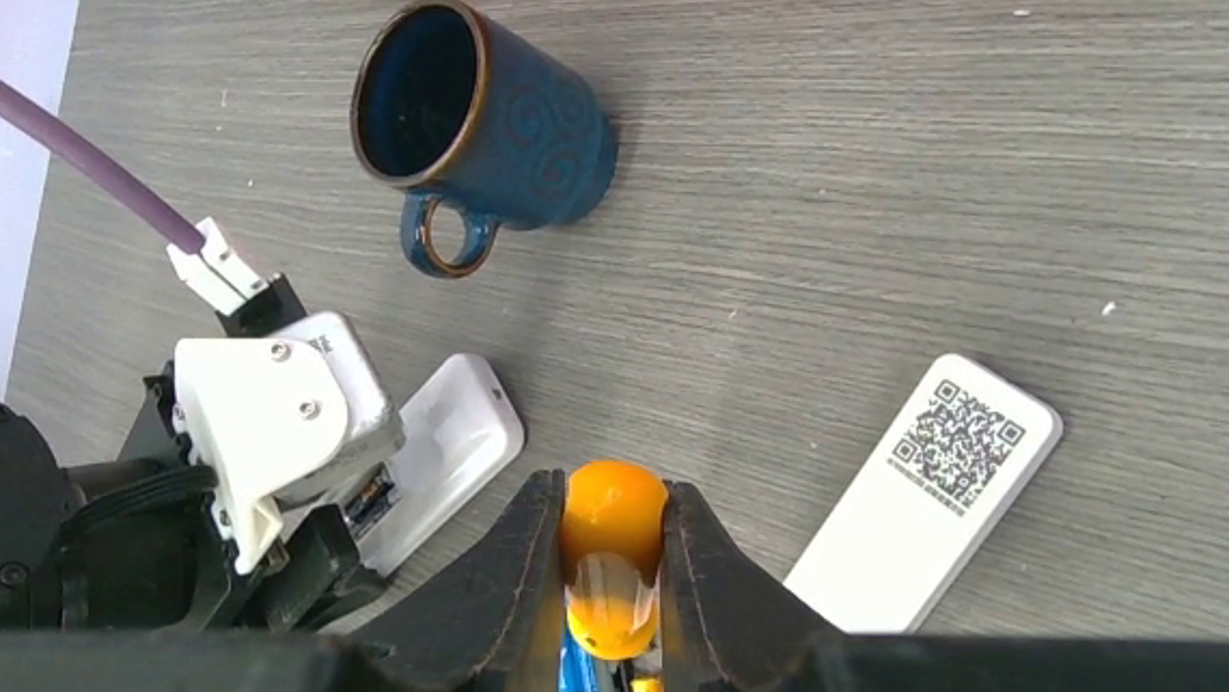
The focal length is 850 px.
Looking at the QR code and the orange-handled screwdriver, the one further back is the QR code.
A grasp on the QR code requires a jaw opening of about 2.5 centimetres.
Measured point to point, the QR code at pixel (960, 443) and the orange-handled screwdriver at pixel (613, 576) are 13.1 centimetres apart.
